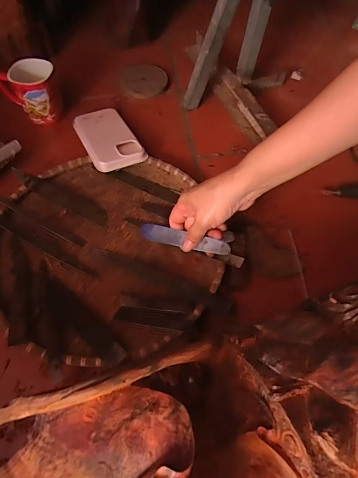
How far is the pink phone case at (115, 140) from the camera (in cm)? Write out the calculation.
Opposite edges: (94, 111), (125, 167)
Actual size ≈ 11.5 cm
Apparent size = √((125 − 94)² + (167 − 111)²) = 64 px
Focal length ≈ 330 px
Depth = focal length × actual size ÷ apparent size = 330 × 11.5 ÷ 64 = 59.3 cm
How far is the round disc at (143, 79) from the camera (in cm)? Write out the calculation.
Opposite edges: (119, 81), (168, 81)
Actual size ≈ 10.6 cm
Apparent size = 168 − 119 = 49 px
Depth = focal length × actual size ÷ apparent size = 330 × 10.6 ÷ 49 = 71.4 cm
